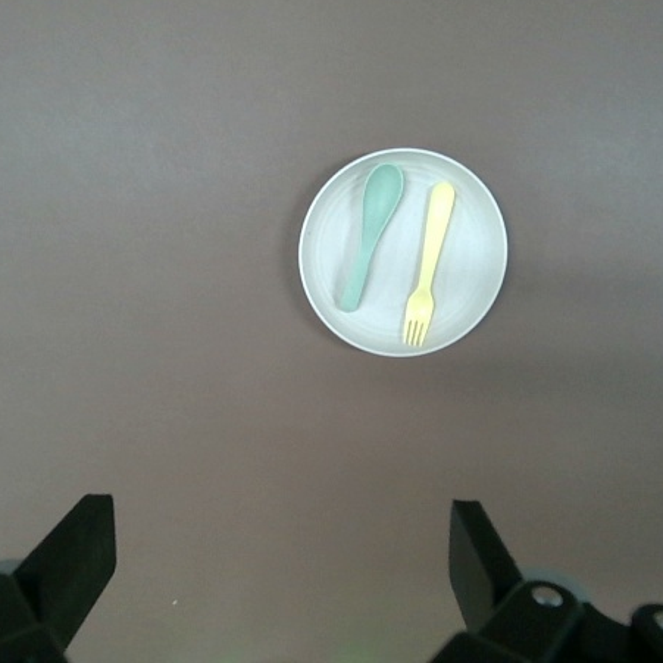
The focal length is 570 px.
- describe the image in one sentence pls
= A wrist-camera view looking down at a white plate holding a green spoon and a yellow fork on a plain grey-brown surface, with two black gripper fingers at the bottom corners.
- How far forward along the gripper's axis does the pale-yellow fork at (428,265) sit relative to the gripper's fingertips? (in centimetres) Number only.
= 40.3
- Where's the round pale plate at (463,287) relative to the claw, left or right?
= right
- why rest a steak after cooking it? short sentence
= Resting lets the juices settle so less runs out when you cut it.
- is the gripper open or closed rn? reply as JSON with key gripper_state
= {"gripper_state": "open"}
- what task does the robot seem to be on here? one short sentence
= Probably placing cutlery on a plate or picking it up, though a still can't confirm which.
